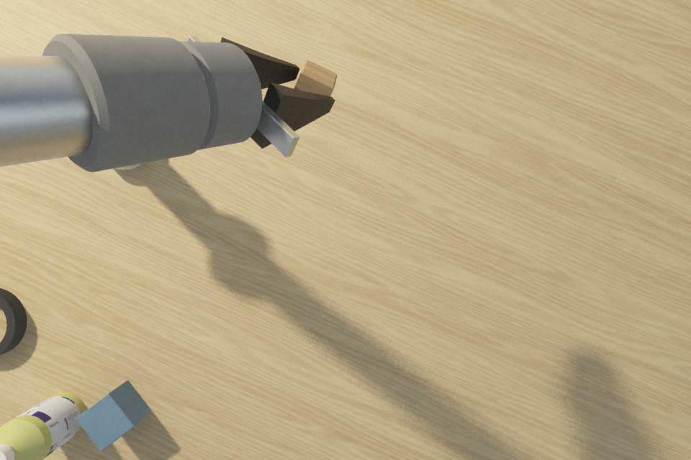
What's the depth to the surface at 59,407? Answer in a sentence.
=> Seen from the camera, the surface at 59,407 lies at a depth of 63.0 centimeters.
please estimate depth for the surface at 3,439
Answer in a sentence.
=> The depth of the surface at 3,439 is 55.6 centimeters.
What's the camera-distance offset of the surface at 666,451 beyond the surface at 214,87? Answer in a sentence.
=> With the surface at 214,87 set to zero depth, the surface at 666,451 sits at 42.5 centimeters.
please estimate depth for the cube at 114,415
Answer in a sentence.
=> The picture puts the cube at 114,415 at a depth of 61.6 centimeters.
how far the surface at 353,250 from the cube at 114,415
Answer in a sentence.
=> The actual distance between the surface at 353,250 and the cube at 114,415 is close to 39.1 centimeters.
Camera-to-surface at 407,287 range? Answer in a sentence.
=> The distance from the camera to the surface at 407,287 comes out to 67.2 centimeters.
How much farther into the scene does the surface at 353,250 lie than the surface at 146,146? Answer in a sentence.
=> In this image, the surface at 353,250 is behind the surface at 146,146 by roughly 44.4 centimeters.
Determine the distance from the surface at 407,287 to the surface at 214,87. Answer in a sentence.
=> The estimated distance from the surface at 214,87 to the surface at 407,287 is 48.1 centimeters.
